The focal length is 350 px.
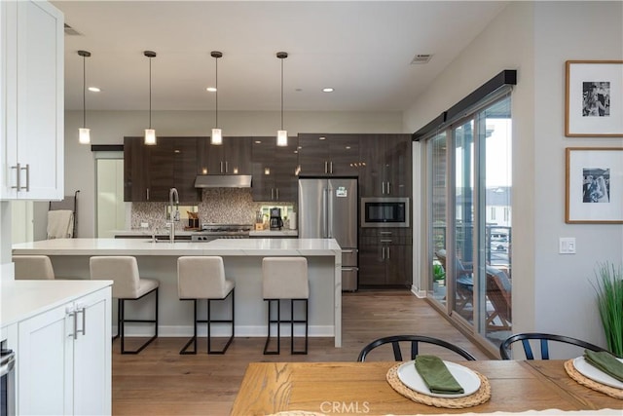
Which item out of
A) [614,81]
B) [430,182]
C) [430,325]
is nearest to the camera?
[614,81]

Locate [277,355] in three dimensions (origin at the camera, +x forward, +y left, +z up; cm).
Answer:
(323, 31, -136)

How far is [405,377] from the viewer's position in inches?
47.4

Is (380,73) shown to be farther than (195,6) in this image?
Yes

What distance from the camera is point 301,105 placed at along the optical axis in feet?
19.3

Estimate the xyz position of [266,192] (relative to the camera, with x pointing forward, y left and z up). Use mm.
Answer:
(5879, 763, 262)

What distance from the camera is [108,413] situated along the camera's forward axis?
2016mm

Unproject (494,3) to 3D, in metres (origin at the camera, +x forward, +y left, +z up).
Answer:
(2.81, -1.47, 1.65)

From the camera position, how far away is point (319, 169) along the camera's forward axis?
5625 mm

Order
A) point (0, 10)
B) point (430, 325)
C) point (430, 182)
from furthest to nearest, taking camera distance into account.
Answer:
point (430, 182) → point (430, 325) → point (0, 10)

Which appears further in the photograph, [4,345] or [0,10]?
[0,10]

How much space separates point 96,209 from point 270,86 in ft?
12.5

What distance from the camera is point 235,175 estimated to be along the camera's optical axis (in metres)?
5.82

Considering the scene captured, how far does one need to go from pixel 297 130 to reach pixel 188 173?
201cm

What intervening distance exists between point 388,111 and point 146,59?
394 cm

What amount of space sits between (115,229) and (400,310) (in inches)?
195

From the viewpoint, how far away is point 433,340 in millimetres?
1641

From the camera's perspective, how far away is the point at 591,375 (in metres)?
1.20

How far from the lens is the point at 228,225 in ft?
19.9

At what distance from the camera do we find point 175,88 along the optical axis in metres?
4.96

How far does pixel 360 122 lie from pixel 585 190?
4.16m

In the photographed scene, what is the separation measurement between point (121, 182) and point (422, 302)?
5366 millimetres

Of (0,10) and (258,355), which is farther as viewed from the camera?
(258,355)
